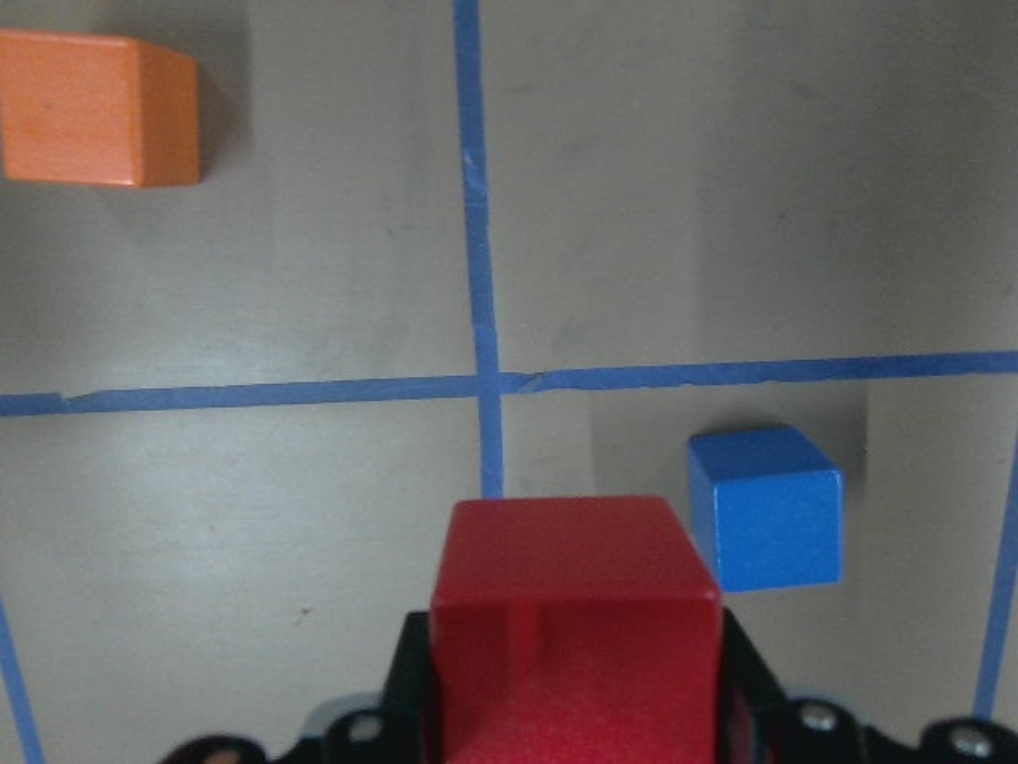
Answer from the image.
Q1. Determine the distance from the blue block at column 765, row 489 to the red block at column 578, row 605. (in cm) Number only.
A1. 17.3

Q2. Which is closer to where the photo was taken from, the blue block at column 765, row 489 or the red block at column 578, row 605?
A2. red block

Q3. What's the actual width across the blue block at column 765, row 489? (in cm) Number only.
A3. 6.1

